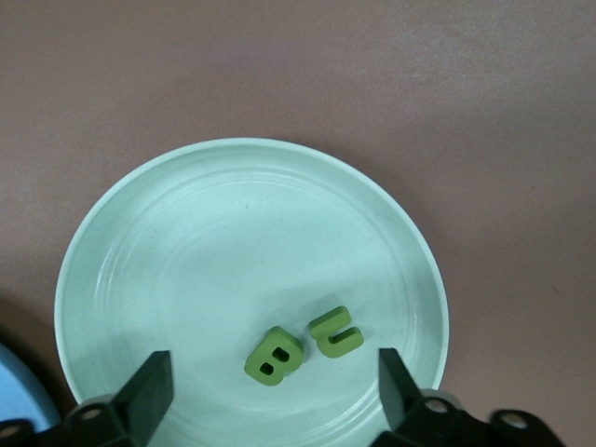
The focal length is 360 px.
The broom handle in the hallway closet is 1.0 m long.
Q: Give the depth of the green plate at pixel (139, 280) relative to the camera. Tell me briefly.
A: Somewhere near 199 millimeters.
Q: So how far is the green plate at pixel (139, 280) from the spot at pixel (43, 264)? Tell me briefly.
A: Around 62 millimeters.
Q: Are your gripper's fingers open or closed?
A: Open
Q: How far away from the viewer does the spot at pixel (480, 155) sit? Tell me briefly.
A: Looks like 190 millimeters.
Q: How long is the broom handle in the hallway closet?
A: The broom handle is 1.0 m long.
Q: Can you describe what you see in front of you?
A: Two small green letter-shaped pieces lie on a pale mint-green plate on a brownish surface, with a blue object at the lower left and two dark gripper fingers at the bottom.
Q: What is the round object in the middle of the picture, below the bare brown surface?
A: A pale green plate
